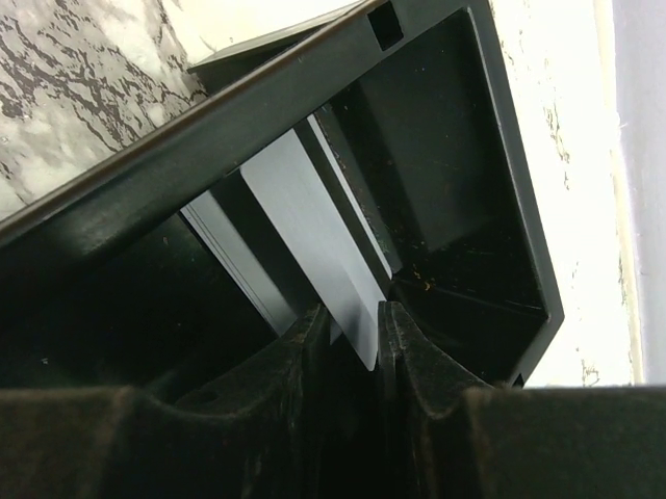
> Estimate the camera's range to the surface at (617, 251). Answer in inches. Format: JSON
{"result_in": 15.2}
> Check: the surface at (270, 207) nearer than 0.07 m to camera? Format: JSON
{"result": false}
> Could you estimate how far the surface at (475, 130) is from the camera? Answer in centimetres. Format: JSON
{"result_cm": 11.8}
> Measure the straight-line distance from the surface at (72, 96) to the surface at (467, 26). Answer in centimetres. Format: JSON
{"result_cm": 10.1}
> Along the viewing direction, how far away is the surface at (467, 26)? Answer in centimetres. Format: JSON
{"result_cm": 9.8}
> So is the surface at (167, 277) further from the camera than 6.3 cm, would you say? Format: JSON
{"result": true}
